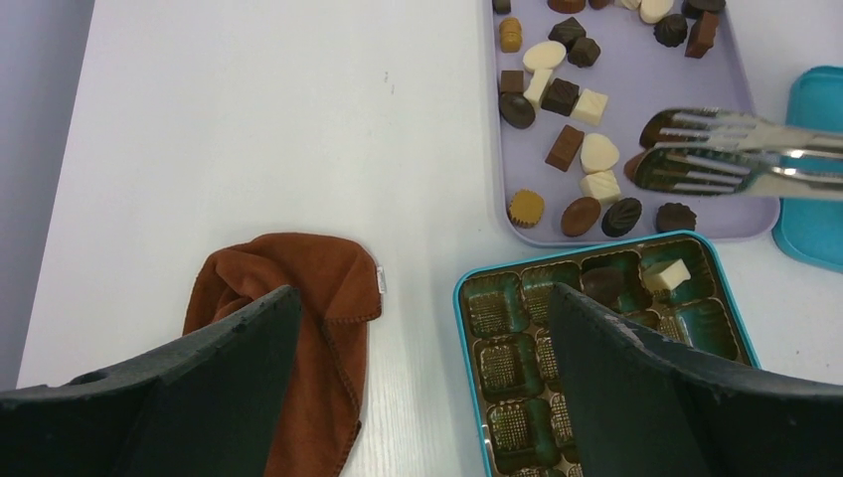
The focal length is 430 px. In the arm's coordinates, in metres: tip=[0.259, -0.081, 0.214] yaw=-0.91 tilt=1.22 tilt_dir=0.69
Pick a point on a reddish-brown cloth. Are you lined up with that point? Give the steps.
Reddish-brown cloth: pixel (320, 263)
Spot straight below the gripper: (445, 347)
Error right in the image ≈ -0.104 m
Error up in the image ≈ 0.068 m
Image right, in the arm's axes = (cos(yaw), sin(yaw)) = (cos(-0.91), sin(-0.91)) = (0.614, -0.790)
Image up, in the arm's axes = (-sin(yaw), cos(yaw)) = (0.790, 0.614)
Move = error right · image right + error up · image up = -0.104 · (0.614, -0.790) + 0.068 · (0.790, 0.614) = (-0.010, 0.124) m
New position = tip + move = (0.259, -0.081) + (-0.010, 0.124) = (0.249, 0.043) m
Distance to move = √((-0.010)² + 0.124²) = 0.124 m
Lined up (within 0.02 m)? 0.124 ≥ 0.02, so no
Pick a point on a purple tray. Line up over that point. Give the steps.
Purple tray: pixel (651, 79)
Spot straight below the gripper: (445, 347)
Error right in the image ≈ 0.194 m
Error up in the image ≈ 0.234 m
Image right, in the arm's axes = (cos(yaw), sin(yaw)) = (cos(-0.91), sin(-0.91)) = (0.614, -0.790)
Image up, in the arm's axes = (-sin(yaw), cos(yaw)) = (0.790, 0.614)
Move = error right · image right + error up · image up = 0.194 · (0.614, -0.790) + 0.234 · (0.790, 0.614) = (0.304, -0.010) m
New position = tip + move = (0.259, -0.081) + (0.304, -0.010) = (0.563, -0.091) m
Distance to move = √(0.304² + (-0.010)²) = 0.304 m
Lined up before the move (within 0.02 m)? 0.304 ≥ 0.02, so no
